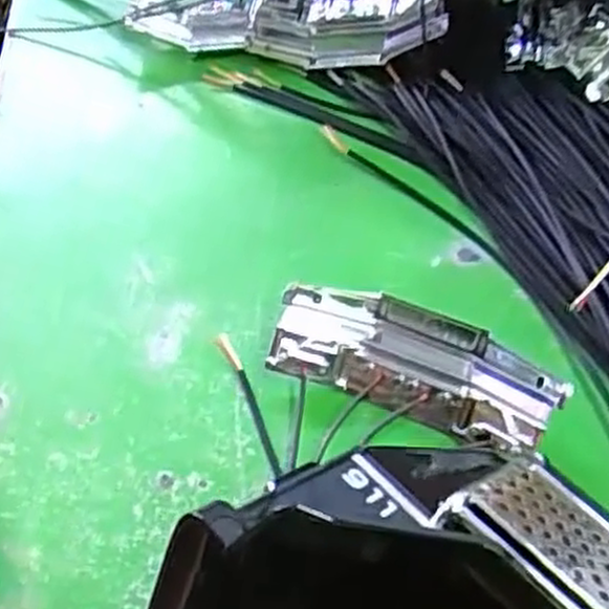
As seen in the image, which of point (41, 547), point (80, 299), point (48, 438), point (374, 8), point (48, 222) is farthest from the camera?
point (374, 8)

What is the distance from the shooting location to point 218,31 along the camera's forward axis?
1.481 ft

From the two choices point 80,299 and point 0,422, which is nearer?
point 0,422

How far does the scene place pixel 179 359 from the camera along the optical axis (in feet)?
1.015

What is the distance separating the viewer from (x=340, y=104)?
417 millimetres

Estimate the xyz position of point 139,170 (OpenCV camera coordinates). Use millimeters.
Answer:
(-80, -65, 399)

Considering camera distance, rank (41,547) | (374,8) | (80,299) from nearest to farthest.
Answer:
1. (41,547)
2. (80,299)
3. (374,8)

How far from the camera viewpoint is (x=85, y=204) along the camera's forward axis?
15.08 inches

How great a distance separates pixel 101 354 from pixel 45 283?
0.171ft

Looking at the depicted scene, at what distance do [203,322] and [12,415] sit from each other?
8.0 centimetres

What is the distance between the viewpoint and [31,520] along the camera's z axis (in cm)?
27.1

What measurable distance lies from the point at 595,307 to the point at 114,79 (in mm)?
268

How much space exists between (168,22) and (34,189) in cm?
12.2

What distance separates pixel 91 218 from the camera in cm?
37.8

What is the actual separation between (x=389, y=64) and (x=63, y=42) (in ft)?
0.591

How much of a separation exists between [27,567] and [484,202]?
0.785ft

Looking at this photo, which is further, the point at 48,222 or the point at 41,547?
the point at 48,222

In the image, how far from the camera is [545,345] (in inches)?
12.58

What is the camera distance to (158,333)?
1.053 ft

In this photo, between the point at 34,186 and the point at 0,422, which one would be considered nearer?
the point at 0,422

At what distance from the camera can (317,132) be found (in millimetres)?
404

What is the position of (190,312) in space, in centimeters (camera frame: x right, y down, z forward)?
(-4.6, 0.3, 32.9)

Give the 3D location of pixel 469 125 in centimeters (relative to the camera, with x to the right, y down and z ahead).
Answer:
(7.5, -8.3, 39.6)
